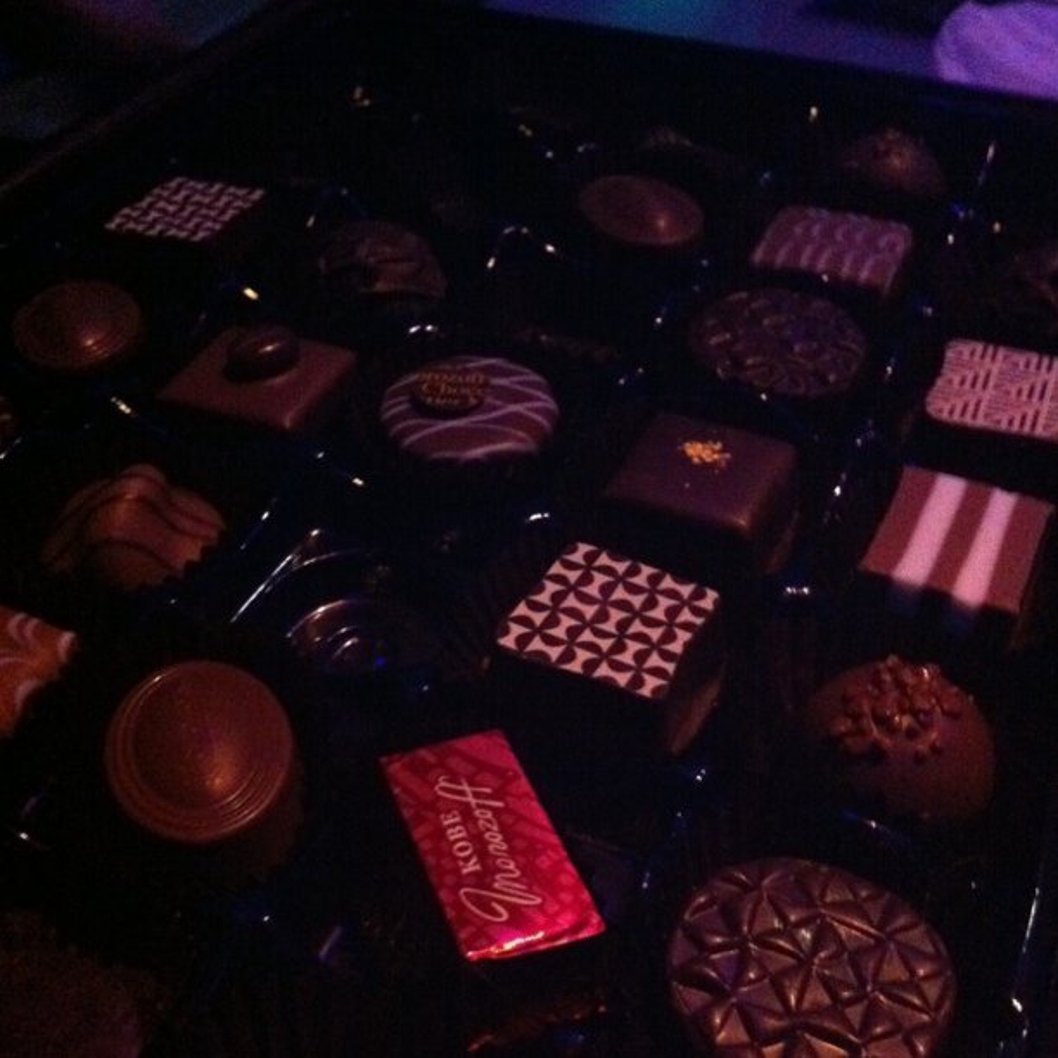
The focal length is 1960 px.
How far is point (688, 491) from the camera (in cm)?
30.0
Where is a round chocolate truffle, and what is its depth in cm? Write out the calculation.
Position in the image: (806, 965)
Edges: (671, 944), (955, 989)
Size in pixels = √((955 − 671)² + (989 − 944)²) = 288 px
True size ≈ 3.6 cm
Depth = focal length × true size ÷ size in pixels = 1960 × 3.6 ÷ 288 = 24.5 cm
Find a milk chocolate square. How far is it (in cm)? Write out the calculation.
Position in the image: (706, 493)
Edges: (611, 481), (796, 505)
Size in pixels = √((796 − 611)² + (505 − 481)²) = 187 px
True size ≈ 2.9 cm
Depth = focal length × true size ÷ size in pixels = 1960 × 2.9 ÷ 187 = 30.4 cm
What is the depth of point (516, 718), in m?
0.277
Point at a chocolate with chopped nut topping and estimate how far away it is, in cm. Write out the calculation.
Position in the image: (905, 740)
Edges: (818, 690), (991, 792)
Size in pixels = √((991 − 818)² + (792 − 690)²) = 201 px
True size ≈ 2.8 cm
Depth = focal length × true size ÷ size in pixels = 1960 × 2.8 ÷ 201 = 27.3 cm
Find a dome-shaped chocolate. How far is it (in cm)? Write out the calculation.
Position in the image: (206, 761)
Edges: (137, 685), (287, 847)
Size in pixels = √((287 − 137)² + (847 − 685)²) = 221 px
True size ≈ 2.8 cm
Depth = focal length × true size ÷ size in pixels = 1960 × 2.8 ÷ 221 = 24.8 cm
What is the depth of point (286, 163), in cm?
36.4
